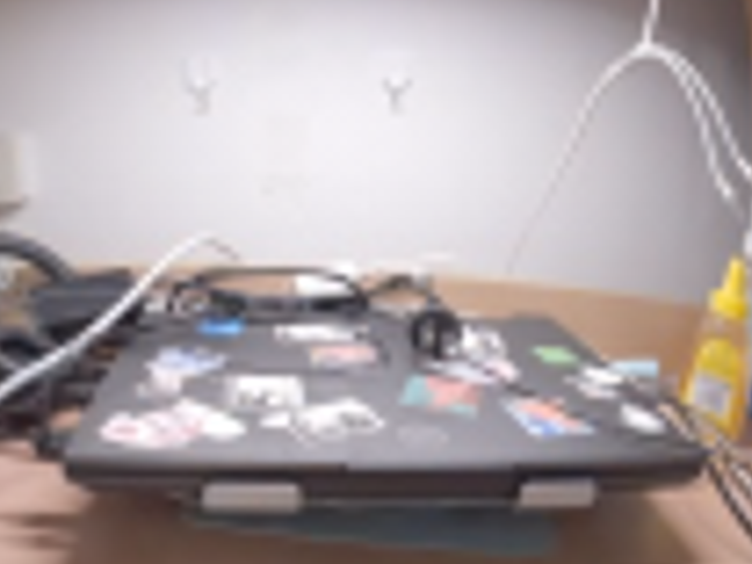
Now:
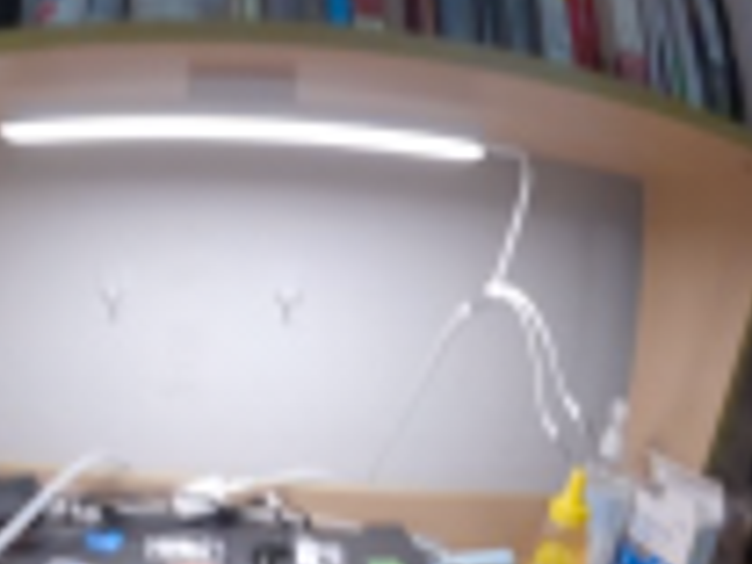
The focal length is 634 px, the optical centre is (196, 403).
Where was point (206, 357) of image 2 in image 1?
[309, 148]
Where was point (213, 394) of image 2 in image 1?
[319, 188]
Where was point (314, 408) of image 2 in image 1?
[430, 204]
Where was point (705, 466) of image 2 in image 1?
out of view
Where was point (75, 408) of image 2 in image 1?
[163, 212]
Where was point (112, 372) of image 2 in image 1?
[203, 168]
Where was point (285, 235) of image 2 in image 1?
[389, 17]
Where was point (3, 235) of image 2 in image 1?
[71, 31]
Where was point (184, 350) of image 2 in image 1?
[284, 140]
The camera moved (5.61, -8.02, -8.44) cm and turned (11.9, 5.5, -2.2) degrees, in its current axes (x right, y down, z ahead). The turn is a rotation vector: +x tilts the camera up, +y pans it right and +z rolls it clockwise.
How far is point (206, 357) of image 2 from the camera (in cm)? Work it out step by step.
Same point in image 1: (309, 148)
Lens distortion: too large to triangulate
Estimated depth ≈ 79.8 cm
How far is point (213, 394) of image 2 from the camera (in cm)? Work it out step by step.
Same point in image 1: (319, 188)
Lens distortion: too large to triangulate
Estimated depth ≈ 80.8 cm
